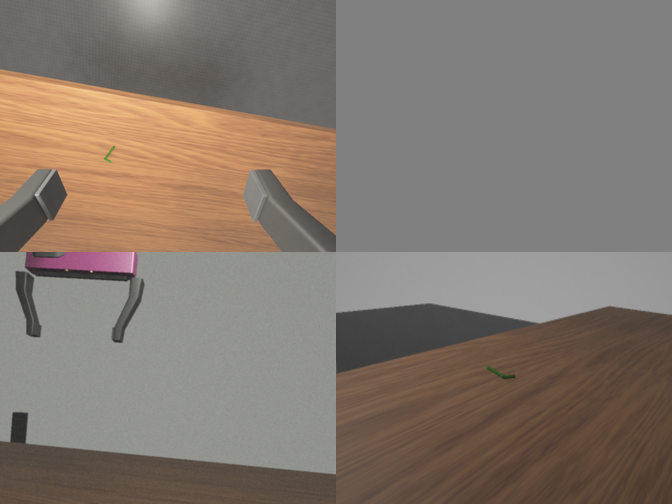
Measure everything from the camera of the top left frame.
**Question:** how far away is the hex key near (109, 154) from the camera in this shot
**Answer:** It's about 45.3 centimetres away.

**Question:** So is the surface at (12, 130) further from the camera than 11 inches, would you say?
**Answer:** Yes

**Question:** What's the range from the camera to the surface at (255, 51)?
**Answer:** Somewhere near 111.8 centimetres.

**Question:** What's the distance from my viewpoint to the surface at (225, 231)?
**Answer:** It's 62.2 centimetres away.

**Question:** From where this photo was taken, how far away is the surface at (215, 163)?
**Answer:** The camera is 47.4 centimetres from the surface at (215, 163).

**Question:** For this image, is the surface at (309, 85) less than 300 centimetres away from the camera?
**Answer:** Yes

